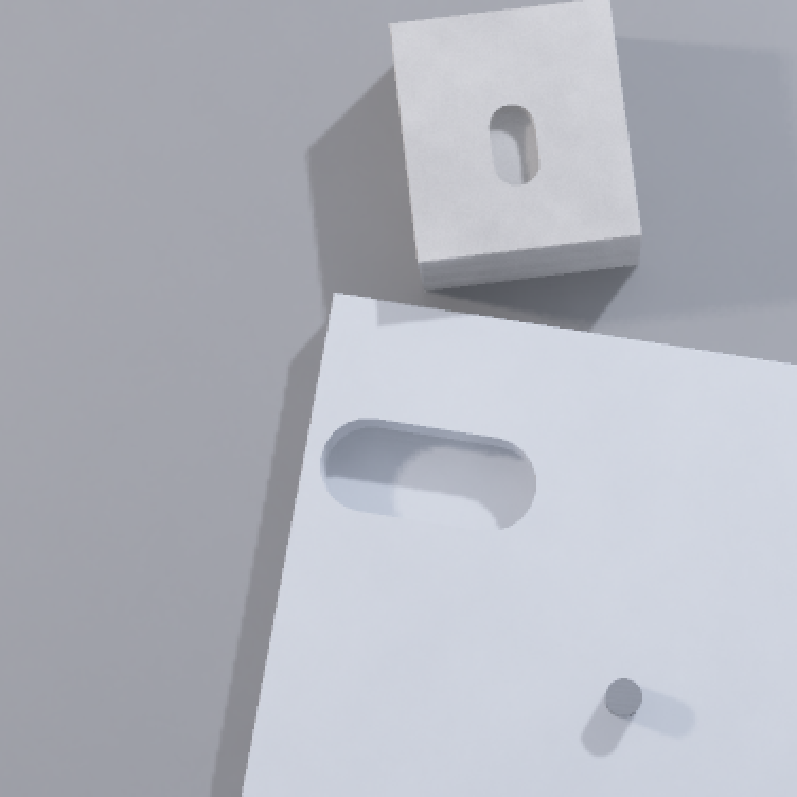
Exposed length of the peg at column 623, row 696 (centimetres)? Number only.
1
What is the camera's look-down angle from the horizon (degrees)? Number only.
77
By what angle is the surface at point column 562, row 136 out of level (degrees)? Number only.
0
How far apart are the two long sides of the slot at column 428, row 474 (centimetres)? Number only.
3
